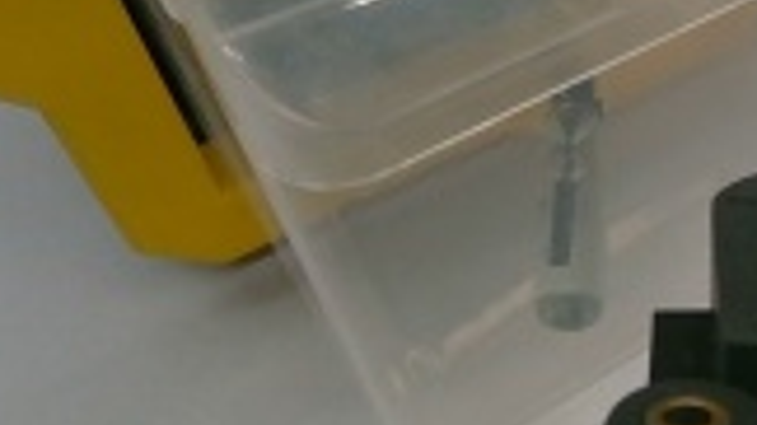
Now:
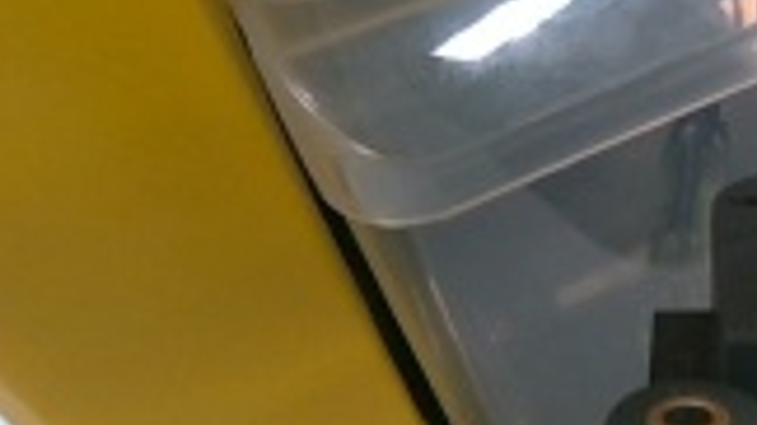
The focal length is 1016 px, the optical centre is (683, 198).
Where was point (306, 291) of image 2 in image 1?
out of view
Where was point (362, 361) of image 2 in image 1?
out of view
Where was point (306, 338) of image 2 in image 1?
out of view
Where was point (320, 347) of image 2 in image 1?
out of view
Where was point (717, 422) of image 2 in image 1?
on the gripper
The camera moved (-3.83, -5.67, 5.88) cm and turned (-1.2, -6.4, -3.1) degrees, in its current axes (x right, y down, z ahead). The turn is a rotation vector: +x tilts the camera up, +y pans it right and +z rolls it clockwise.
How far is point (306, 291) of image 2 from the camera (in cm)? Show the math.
Match in image 1: out of view, so can't triangulate
Depth ~ 7.5 cm
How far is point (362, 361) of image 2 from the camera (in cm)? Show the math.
Match in image 1: out of view, so can't triangulate
Depth ~ 8.2 cm
